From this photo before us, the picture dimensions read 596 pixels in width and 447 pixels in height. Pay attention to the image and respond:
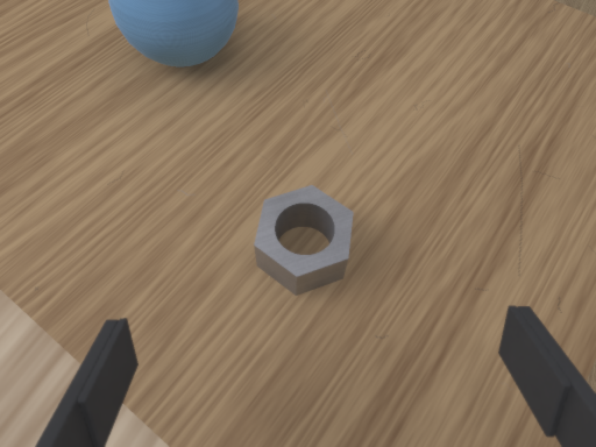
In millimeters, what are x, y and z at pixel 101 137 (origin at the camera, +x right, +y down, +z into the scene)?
(-102, -45, 241)

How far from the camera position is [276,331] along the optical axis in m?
0.190

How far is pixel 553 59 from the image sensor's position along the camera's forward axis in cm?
27.7

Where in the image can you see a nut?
[310, 215]

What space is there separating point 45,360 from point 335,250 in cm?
12.4

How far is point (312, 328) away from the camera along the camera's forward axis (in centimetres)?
19.1

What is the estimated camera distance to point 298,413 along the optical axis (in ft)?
0.571

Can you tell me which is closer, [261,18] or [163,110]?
[163,110]

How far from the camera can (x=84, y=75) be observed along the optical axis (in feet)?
0.865

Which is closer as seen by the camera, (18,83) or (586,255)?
(586,255)

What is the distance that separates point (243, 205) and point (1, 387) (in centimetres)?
12.2

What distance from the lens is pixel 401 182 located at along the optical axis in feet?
0.752

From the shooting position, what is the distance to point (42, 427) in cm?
17.2

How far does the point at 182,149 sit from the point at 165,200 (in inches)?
1.25

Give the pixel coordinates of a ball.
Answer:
(176, 28)

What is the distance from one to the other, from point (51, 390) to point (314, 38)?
23.1 cm

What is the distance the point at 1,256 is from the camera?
0.205 metres

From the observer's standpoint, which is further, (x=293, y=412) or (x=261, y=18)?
(x=261, y=18)

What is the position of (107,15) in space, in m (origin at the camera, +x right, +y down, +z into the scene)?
(-0.120, -0.131, 0.291)
